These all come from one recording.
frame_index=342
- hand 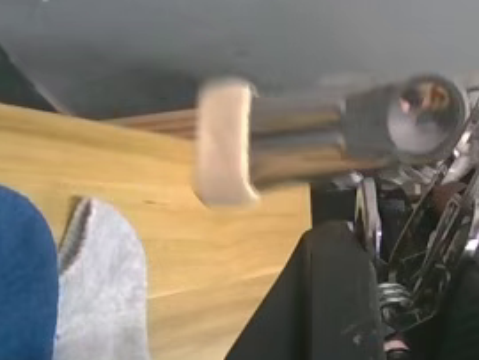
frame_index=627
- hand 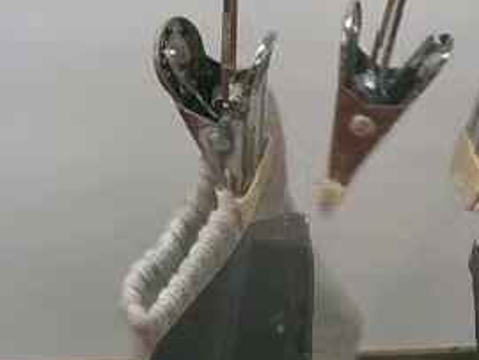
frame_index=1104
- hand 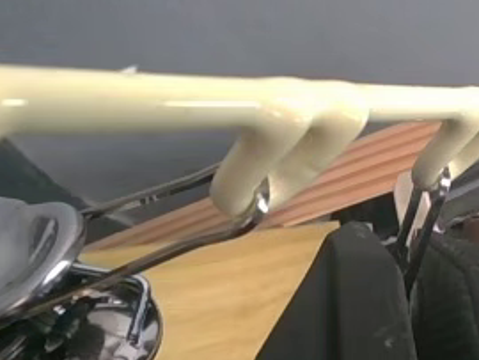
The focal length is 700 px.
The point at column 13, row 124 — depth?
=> Approx. 6.3 cm.
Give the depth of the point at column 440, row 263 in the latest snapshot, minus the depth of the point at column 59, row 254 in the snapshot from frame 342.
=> -28.4 cm.
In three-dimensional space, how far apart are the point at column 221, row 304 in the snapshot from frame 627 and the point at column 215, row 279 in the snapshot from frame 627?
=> Approx. 0.6 cm.
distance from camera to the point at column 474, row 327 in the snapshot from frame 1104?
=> Approx. 6.7 cm.
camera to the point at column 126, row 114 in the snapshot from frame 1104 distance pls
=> Approx. 6.5 cm.
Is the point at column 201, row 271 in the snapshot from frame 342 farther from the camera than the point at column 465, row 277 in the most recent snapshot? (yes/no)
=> Yes.
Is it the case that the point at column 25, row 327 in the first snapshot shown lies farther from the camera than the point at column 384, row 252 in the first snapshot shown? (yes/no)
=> Yes.
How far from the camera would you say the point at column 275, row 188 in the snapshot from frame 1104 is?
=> Approx. 8.2 cm.
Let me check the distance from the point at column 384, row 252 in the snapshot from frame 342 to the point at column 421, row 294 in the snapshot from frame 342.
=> Approx. 0.7 cm.
